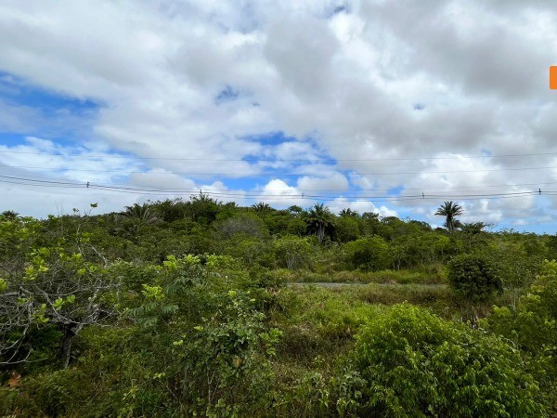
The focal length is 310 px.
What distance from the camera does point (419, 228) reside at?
34.7m

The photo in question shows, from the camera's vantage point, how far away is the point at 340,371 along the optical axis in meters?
3.63

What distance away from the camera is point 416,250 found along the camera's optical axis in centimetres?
1968

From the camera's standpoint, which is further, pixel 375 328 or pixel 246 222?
pixel 246 222

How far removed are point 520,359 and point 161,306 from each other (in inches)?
155

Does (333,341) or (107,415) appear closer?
(107,415)

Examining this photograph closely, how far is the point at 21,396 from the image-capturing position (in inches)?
168

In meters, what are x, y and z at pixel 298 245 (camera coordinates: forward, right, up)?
(21.81, 1.50, -2.58)

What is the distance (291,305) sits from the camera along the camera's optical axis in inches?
347

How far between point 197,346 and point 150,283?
56.6 inches

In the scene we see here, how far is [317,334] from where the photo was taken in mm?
7171

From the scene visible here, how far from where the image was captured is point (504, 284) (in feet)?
31.8

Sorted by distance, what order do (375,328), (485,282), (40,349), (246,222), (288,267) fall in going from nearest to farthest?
(375,328), (40,349), (485,282), (288,267), (246,222)

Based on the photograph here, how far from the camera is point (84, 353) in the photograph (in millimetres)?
5632

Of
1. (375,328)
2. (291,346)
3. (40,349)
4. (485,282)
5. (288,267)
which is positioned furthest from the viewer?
(288,267)

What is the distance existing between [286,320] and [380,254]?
14021mm

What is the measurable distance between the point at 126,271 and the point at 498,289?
10979 mm

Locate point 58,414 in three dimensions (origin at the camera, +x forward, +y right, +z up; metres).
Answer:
(4.16, -2.66, -2.52)

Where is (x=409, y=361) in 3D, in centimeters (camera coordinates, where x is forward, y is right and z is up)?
(312, 138, -159)

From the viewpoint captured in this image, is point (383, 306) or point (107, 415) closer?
point (107, 415)

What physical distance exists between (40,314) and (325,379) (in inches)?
141

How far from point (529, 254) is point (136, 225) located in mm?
28997

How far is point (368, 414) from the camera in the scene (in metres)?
3.26
